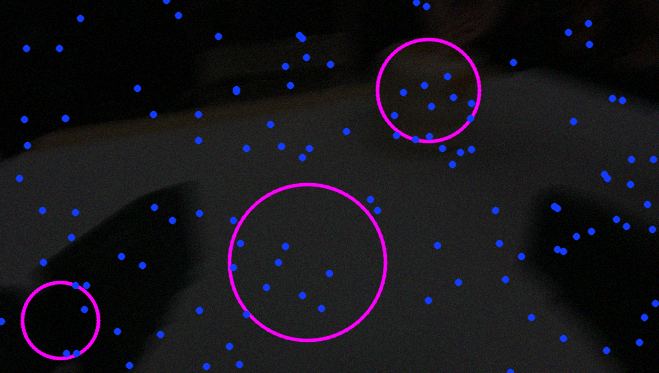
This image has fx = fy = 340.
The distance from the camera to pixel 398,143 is 360 millimeters.
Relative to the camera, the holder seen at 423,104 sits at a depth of 328 millimeters.
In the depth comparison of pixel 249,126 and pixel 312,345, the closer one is pixel 312,345.
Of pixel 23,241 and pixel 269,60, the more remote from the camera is pixel 269,60.
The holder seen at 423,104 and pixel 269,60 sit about 1570 millimeters from each other.
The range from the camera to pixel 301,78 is 2272 millimeters.
